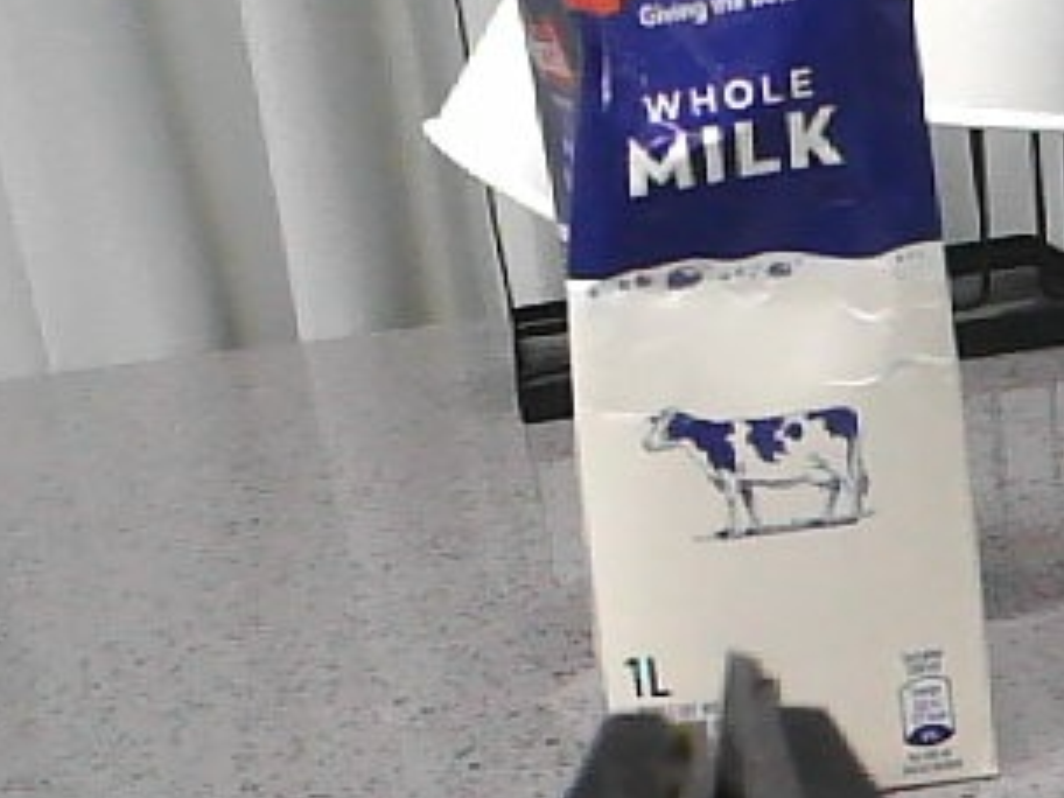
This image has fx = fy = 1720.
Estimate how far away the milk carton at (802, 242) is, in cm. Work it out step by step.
Actual size ≈ 6.5 cm
Edge pixels: (568, 267), (937, 229)
Size in the image = √((937 − 568)² + (267 − 229)²) = 371 px
Distance from the camera = focal length × actual size / size in the image = 1720 × 6.5 / 371 = 30.1 cm
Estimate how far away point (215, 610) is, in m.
0.479
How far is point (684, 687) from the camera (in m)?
0.327
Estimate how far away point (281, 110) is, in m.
0.749
